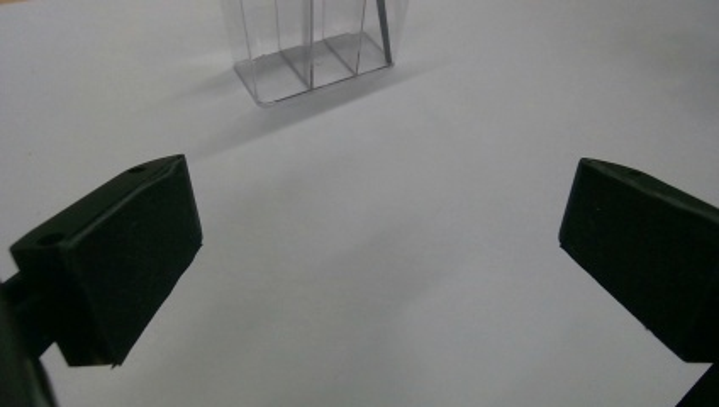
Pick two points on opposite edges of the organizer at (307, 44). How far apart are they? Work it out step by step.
Physical span ≈ 12.8 cm
Edges: (233, 52), (395, 52)
Apparent span = 395 − 233 = 162 px
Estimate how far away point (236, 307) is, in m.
0.190
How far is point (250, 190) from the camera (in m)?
0.232
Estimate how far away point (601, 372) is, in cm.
19.0
